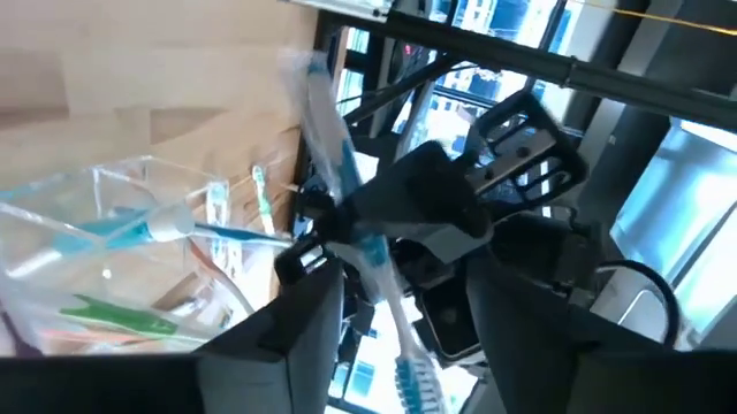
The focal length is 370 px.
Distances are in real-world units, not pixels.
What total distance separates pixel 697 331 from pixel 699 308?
14.1cm

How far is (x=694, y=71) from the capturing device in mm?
2901

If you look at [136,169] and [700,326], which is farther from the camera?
[700,326]

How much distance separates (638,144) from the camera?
3080 mm

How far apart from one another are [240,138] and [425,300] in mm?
351

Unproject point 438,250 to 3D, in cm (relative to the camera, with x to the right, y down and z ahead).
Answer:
(3.0, 2.1, 17.7)

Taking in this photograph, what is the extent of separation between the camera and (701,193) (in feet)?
8.058

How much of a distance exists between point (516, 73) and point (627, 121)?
10.440 ft

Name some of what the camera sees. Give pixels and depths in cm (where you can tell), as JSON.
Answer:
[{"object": "handle", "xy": [366, 246], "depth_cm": 15.1}, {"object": "toothbrush", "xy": [347, 173]}]

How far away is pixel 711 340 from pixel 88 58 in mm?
2893

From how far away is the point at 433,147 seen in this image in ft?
0.607

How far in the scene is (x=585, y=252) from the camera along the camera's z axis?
9.47 inches

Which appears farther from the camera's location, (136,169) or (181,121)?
(181,121)

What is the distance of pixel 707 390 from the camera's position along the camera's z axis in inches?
1.50

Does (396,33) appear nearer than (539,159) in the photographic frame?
No

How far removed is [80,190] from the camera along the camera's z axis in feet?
0.880

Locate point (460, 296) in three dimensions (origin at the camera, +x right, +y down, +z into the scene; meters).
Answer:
(0.048, 0.052, 0.213)

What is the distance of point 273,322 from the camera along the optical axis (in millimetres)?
66
